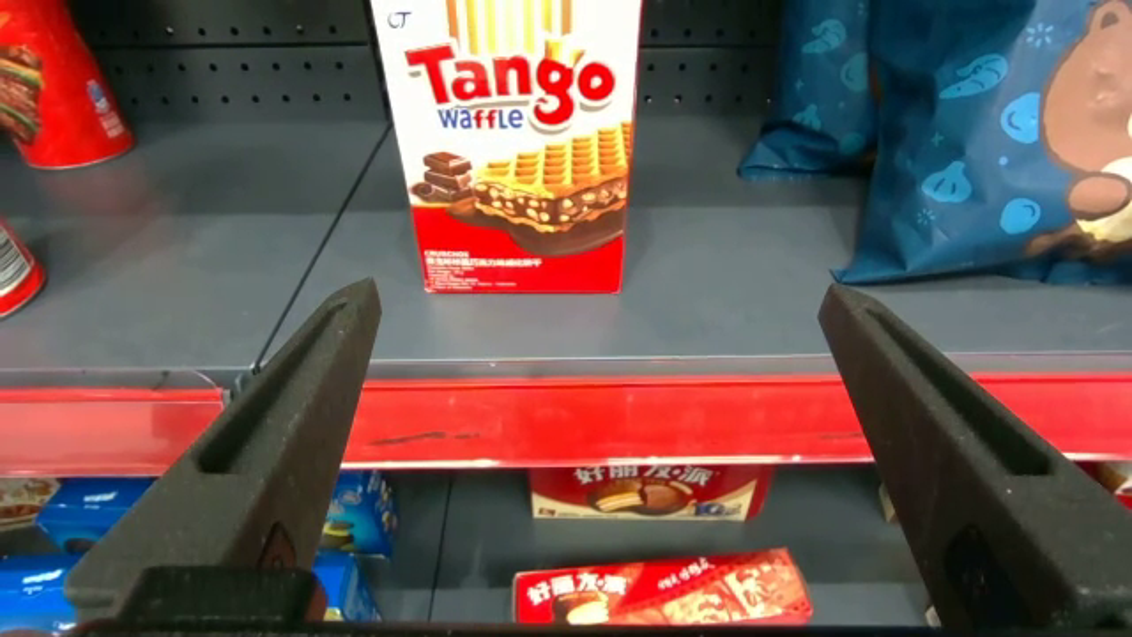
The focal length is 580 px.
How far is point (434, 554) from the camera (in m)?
0.64
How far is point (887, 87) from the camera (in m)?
0.33
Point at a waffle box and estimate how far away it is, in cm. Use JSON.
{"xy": [513, 144], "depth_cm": 26.0}
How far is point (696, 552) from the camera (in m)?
0.63
